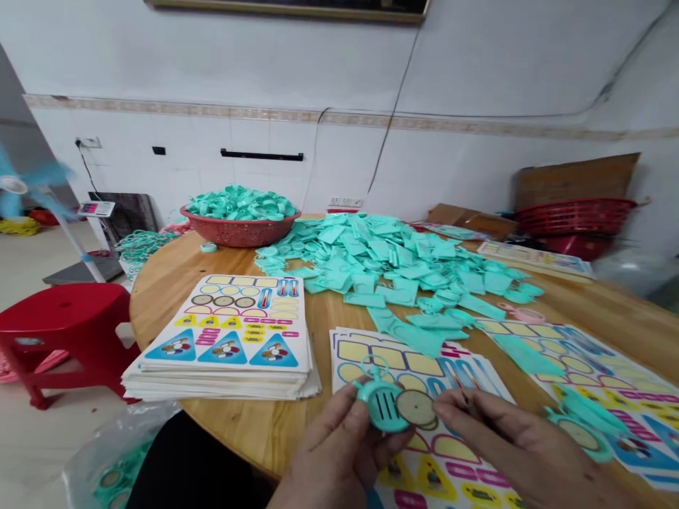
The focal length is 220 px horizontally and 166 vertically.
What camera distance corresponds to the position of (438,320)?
0.458 meters

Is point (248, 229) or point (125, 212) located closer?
point (248, 229)

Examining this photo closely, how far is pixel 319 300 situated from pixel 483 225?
1.424m

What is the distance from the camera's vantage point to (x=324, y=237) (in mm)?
667

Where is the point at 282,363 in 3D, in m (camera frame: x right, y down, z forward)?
(-0.073, 0.186, 0.269)

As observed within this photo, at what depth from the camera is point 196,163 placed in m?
1.390

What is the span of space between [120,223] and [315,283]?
74.94 inches

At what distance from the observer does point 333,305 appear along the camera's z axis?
18.05 inches

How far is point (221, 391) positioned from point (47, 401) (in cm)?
118.8

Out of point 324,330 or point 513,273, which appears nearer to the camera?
point 324,330

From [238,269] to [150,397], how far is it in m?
0.370

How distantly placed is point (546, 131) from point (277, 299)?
2.191m

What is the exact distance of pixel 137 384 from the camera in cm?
20.8

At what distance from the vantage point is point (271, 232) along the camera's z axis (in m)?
0.644

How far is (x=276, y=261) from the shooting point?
0.585m

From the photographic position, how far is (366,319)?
438mm

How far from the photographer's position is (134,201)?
4.529 feet

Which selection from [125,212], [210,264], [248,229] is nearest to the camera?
[210,264]

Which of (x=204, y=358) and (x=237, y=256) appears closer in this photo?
(x=204, y=358)

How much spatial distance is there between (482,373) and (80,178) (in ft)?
7.559

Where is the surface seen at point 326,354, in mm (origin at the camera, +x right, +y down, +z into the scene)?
(-22, 205, 339)

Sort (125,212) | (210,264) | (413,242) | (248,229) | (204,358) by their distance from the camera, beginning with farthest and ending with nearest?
(125,212) > (413,242) > (248,229) > (210,264) > (204,358)

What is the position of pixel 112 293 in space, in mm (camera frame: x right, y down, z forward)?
(-791, 182, 620)
